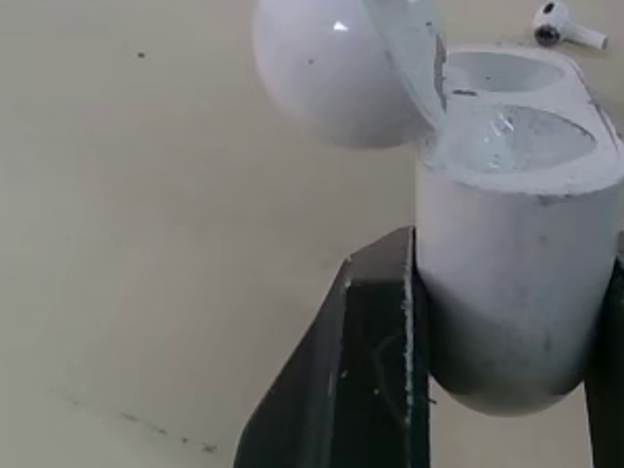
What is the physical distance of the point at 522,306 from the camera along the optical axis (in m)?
0.074

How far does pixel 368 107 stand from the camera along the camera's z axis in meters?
0.068

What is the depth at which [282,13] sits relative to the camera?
68 millimetres

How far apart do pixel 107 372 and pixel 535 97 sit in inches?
4.09

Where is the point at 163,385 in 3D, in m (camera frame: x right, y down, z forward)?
(-0.026, 0.027, 0.156)

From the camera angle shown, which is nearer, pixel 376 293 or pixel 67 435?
pixel 376 293

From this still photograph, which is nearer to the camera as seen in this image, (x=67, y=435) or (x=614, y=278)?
(x=614, y=278)

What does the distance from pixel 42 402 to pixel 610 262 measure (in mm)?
111

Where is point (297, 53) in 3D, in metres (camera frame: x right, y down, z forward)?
(-0.001, -0.015, 0.067)

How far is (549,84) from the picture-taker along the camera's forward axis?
0.090 meters

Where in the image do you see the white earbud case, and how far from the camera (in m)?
(510,222), 0.069 m

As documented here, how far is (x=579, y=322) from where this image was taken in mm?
77

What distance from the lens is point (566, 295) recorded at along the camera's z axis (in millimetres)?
74

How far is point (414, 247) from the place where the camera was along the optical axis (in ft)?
0.283

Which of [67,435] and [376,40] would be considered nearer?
[376,40]

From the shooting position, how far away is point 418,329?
0.075 m

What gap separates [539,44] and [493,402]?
0.786ft
